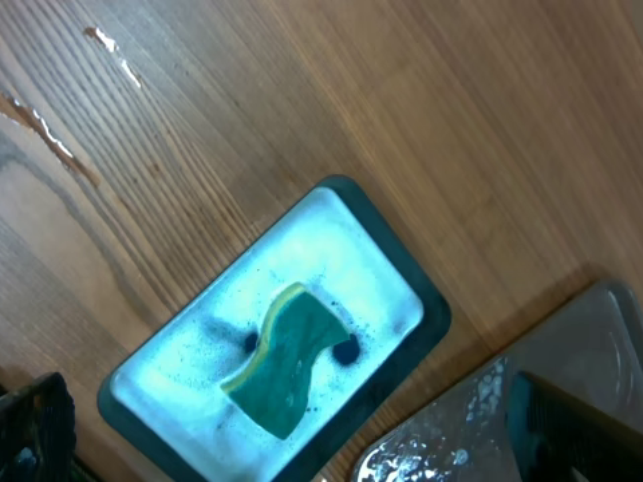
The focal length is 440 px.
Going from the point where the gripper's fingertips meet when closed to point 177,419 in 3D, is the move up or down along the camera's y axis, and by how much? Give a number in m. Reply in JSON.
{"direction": "down", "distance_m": 0.118}

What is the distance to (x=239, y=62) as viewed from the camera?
1.217 feet

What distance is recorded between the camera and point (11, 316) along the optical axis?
315 mm

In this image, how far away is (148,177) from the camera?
34.7 cm

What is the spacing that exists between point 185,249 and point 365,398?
0.727 feet

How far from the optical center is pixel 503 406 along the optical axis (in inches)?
19.03

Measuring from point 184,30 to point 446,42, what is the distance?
0.848ft

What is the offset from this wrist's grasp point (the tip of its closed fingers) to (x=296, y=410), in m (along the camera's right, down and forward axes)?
(-0.015, 0.121, 0.301)

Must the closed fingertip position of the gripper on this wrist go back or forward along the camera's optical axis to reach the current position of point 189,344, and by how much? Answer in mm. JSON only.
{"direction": "forward", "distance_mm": 267}

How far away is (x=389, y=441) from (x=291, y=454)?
0.102 metres

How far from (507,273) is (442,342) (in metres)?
0.104

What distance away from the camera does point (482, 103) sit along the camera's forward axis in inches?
18.25

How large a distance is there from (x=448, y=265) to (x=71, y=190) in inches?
13.95

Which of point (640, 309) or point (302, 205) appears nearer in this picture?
point (302, 205)

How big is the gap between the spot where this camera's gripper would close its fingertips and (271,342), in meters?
0.296

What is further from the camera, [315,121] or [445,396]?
[445,396]

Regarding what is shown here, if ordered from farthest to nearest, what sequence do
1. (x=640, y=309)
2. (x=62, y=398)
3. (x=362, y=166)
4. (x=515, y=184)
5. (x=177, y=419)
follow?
(x=640, y=309) > (x=515, y=184) > (x=362, y=166) > (x=177, y=419) > (x=62, y=398)

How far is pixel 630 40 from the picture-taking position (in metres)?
0.534

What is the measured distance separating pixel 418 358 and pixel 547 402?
37.4cm

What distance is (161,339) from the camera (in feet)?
1.161

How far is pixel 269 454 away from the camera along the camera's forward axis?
39.1cm

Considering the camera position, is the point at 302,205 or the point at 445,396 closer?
the point at 302,205

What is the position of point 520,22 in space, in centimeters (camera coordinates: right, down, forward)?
(21.2, -23.4, 47.8)

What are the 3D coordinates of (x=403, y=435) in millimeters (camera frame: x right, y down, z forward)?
(82, 196, 441)

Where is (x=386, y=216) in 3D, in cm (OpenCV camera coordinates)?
(6.2, -2.4, 42.7)

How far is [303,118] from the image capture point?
39.4cm

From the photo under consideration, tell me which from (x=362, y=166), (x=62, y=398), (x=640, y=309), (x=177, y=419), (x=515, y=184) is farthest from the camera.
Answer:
(x=640, y=309)
